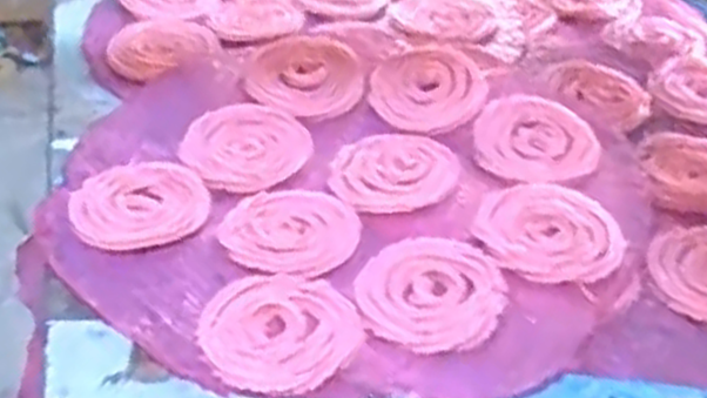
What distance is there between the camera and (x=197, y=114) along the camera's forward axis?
2.038ft

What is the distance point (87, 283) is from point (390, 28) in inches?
12.72

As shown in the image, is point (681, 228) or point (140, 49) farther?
point (140, 49)

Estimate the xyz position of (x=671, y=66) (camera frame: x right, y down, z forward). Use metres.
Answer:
(0.239, -0.100, 0.702)

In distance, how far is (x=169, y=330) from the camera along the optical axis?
1.548 ft

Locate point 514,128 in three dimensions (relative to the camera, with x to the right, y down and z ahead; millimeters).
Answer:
(107, -46, 617)

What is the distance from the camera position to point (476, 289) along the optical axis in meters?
0.500

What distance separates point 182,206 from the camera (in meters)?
0.547

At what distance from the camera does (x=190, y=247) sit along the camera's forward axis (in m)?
0.524

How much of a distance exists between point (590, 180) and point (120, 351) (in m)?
0.302

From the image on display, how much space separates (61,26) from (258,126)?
0.205 m

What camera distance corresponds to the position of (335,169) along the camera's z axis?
58.2 centimetres

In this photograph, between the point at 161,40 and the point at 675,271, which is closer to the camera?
the point at 675,271

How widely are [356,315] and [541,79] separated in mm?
263

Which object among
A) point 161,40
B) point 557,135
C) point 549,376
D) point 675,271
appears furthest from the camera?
point 161,40

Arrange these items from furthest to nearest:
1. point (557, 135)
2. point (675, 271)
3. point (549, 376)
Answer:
point (557, 135)
point (675, 271)
point (549, 376)

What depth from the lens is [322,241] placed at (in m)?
0.529

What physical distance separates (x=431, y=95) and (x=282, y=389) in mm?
266

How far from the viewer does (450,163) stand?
1.942 feet

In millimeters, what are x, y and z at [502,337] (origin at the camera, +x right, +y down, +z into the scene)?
(75, 70, 475)

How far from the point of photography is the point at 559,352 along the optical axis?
0.469 meters

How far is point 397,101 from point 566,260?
178 millimetres

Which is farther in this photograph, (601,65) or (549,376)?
(601,65)
